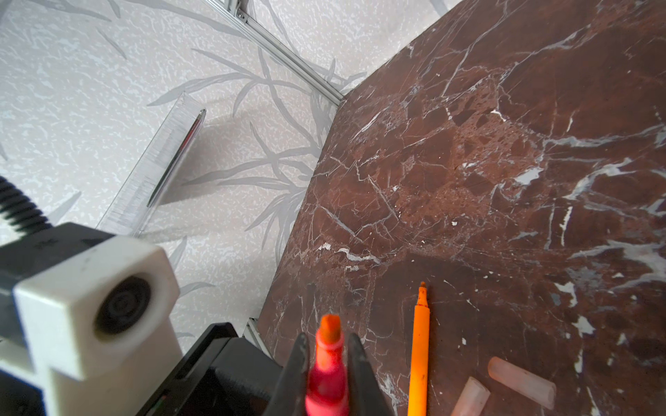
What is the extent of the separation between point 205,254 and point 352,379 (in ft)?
2.17

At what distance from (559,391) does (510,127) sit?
8.99 inches

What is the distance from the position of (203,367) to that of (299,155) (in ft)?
2.28

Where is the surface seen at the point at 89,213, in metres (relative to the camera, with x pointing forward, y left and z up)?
(0.525, 0.527, -0.007)

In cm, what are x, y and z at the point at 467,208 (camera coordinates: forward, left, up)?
(26.2, -16.1, 0.1)

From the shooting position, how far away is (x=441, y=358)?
22.4 centimetres

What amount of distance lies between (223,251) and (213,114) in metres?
0.36

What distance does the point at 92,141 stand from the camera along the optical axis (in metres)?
0.53

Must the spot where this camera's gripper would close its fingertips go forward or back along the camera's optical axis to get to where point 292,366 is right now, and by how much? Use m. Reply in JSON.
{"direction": "back", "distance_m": 0.024}

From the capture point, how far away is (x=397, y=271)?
30.8 centimetres

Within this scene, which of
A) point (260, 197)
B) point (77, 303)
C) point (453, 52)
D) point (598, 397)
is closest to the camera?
point (77, 303)

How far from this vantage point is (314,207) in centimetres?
61.2

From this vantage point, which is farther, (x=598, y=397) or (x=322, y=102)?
(x=322, y=102)

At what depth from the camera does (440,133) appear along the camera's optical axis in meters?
0.34

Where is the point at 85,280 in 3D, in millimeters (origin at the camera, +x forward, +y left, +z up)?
(71, 72, -20)

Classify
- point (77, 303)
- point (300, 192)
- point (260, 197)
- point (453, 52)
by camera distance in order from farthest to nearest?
1. point (300, 192)
2. point (260, 197)
3. point (453, 52)
4. point (77, 303)

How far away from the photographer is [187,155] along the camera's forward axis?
0.62 m

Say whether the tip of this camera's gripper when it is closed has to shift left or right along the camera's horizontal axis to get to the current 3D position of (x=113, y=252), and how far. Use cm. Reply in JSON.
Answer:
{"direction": "left", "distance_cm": 7.2}

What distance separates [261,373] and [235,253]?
60.3 centimetres

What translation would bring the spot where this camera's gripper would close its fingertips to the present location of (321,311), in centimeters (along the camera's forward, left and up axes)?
(31.6, 0.4, -11.5)

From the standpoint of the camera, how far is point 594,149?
192 millimetres

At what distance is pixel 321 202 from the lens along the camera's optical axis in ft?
1.95

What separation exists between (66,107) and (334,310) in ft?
2.28

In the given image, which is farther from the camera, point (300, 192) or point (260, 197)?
point (300, 192)

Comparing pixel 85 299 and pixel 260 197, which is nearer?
pixel 85 299

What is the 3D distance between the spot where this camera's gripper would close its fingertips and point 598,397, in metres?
0.19

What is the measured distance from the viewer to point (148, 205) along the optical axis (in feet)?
1.62
